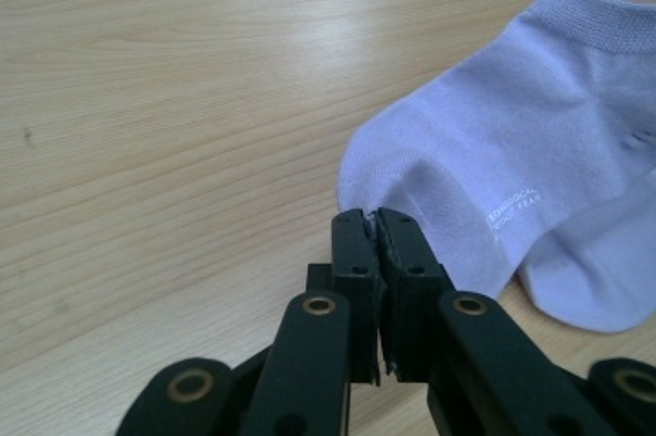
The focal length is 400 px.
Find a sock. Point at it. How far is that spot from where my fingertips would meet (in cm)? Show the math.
Where the fingertips would meet: pixel (362, 246), depth ~ 11.4 cm
Sock: pixel (528, 134), depth ~ 16.1 cm
Ahead = object depth - fingertip depth = 16.1 - 11.4 = 4.7 cm
Right of the fingertips ~ 7.2 cm
Down from the fingertips ~ -4.2 cm
Total distance = sqrt(ahead**2 + right**2 + down**2) = sqrt(4.7**2 + 7.2**2 + (-4.2)**2) = 9.6 cm
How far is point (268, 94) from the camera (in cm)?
24.4
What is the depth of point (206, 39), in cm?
26.2
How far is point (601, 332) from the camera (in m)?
0.193
